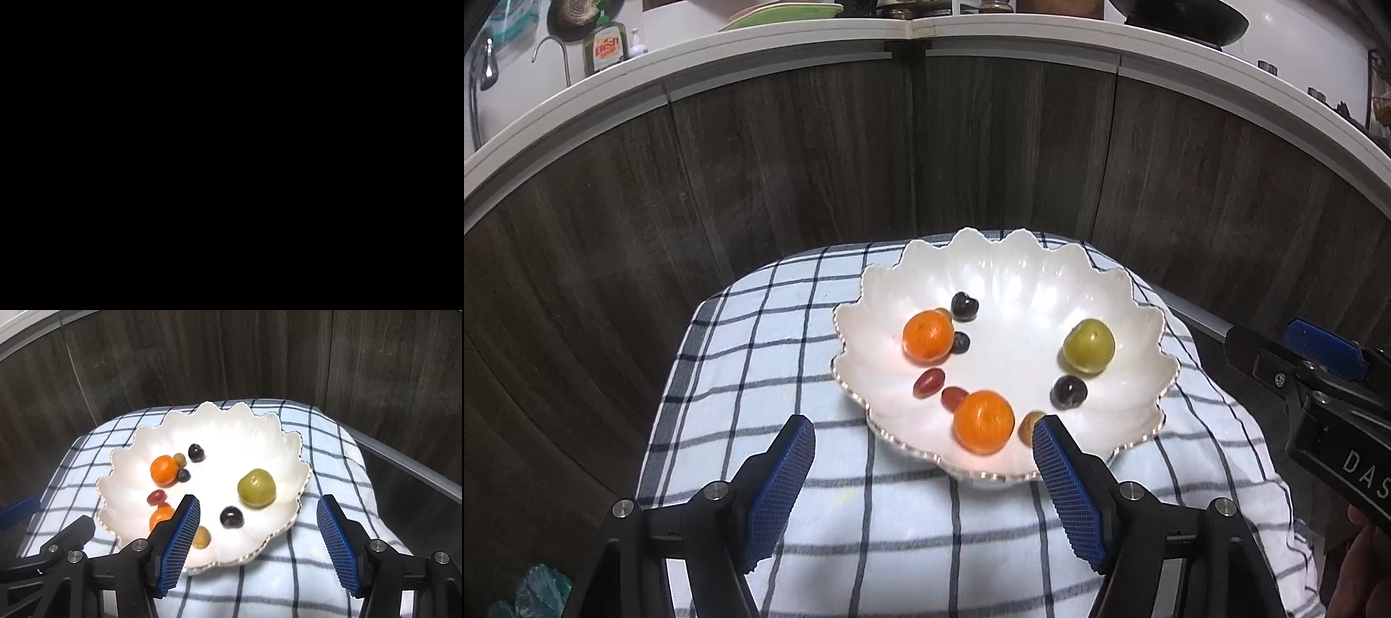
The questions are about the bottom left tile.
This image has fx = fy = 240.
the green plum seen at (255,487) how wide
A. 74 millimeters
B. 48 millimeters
B
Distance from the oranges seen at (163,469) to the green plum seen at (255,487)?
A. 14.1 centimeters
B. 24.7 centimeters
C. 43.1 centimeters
A
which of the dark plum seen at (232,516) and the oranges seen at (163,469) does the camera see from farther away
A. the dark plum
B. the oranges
B
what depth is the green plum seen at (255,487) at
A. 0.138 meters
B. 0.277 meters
B
